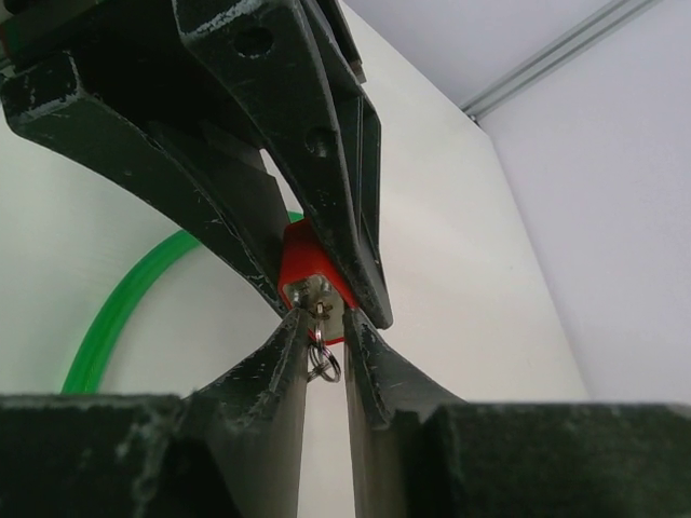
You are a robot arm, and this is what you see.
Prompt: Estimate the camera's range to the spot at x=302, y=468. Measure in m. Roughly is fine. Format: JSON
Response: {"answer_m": 0.24}

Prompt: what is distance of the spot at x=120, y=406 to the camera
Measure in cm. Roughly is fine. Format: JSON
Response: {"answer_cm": 3}

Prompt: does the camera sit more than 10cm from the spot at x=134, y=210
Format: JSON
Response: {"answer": true}

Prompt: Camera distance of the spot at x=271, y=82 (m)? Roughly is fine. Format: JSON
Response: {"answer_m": 0.10}

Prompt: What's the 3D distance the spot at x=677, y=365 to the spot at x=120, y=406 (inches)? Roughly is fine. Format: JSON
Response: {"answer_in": 28}

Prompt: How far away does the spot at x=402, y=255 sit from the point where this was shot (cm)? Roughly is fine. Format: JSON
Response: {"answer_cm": 42}

